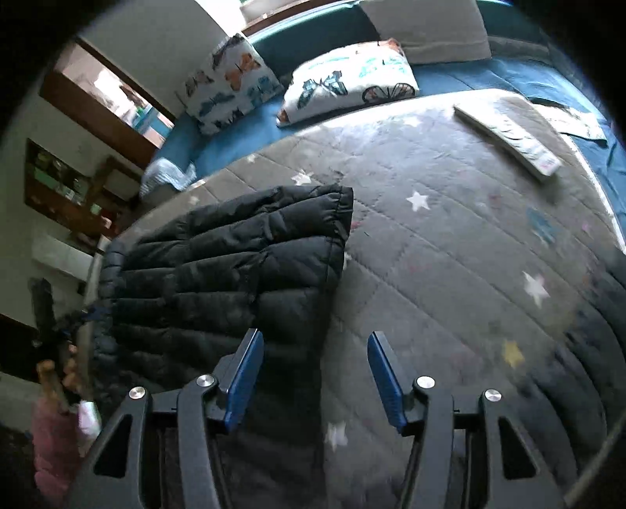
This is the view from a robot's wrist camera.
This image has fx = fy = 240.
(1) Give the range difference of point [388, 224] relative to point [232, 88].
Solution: Roughly -66.0 centimetres
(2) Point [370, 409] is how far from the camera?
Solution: Roughly 17.6 centimetres
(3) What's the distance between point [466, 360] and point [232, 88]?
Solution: Roughly 131.4 centimetres
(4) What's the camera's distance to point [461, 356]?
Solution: Roughly 16.0 centimetres
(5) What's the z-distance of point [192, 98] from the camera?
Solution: Roughly 89.9 centimetres
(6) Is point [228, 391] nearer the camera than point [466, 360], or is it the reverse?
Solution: Point [228, 391]
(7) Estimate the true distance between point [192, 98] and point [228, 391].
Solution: Roughly 138.1 centimetres
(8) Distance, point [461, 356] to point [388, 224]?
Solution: Roughly 14.2 centimetres
